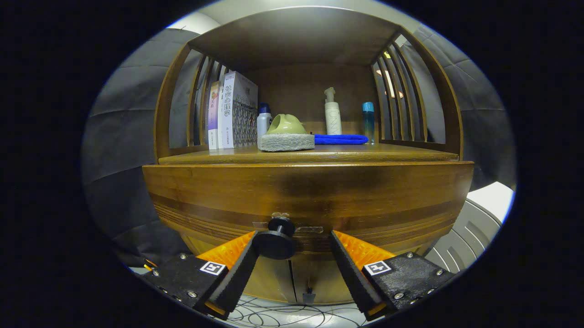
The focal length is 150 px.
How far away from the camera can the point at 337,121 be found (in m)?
0.394

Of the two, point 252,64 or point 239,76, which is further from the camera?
point 252,64

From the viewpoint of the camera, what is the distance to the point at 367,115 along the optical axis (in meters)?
0.371

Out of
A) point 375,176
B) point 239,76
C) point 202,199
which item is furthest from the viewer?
point 239,76

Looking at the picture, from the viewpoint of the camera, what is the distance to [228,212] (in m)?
0.164

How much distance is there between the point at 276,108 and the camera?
488mm

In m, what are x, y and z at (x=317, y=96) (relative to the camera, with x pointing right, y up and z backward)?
(0.073, 0.296, -0.460)

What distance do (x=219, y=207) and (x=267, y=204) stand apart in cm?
6.8

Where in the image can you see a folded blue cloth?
(341, 139)

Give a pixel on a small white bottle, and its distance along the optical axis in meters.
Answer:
(263,122), 0.373 meters

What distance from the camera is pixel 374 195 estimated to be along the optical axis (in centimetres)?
13.8

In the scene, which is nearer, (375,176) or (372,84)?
(375,176)

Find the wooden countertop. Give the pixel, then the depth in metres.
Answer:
(401, 155), 0.135 metres

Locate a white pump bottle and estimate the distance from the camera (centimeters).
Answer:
(333, 113), 38.9 centimeters

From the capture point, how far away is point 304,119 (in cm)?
48.5

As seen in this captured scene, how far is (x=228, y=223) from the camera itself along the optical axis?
6.60 inches

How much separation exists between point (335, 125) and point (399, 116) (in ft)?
0.620

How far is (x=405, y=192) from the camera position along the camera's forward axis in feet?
0.438

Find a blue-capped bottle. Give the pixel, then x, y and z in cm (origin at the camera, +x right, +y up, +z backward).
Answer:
(368, 121), at (21.1, 16.3, -37.8)

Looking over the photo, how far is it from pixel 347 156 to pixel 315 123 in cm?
38.1

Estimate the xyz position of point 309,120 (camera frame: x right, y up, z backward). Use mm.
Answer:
(43, 194, -484)

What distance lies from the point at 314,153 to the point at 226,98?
319mm

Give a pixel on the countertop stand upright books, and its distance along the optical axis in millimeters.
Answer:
(228,113), 319 millimeters
